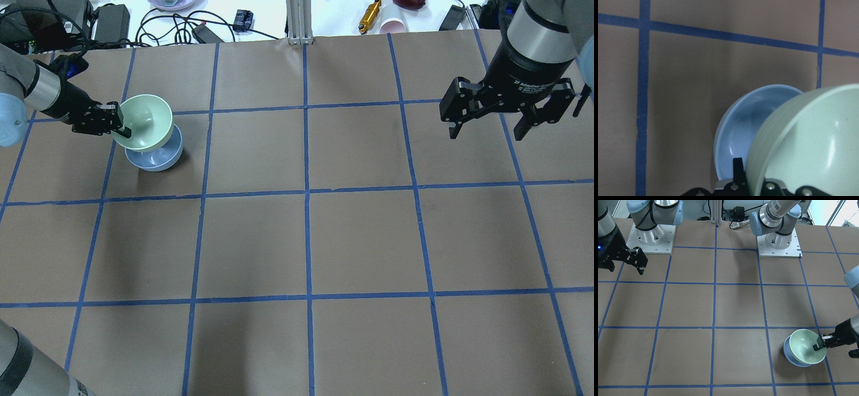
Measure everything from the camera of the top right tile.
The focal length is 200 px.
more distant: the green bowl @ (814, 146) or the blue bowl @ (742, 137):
The blue bowl.
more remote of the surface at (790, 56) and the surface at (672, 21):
The surface at (790, 56).
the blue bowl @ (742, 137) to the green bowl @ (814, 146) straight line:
9.9 centimetres.
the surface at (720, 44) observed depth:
23.4 centimetres.
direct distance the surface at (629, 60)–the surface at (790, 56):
20.2 centimetres.
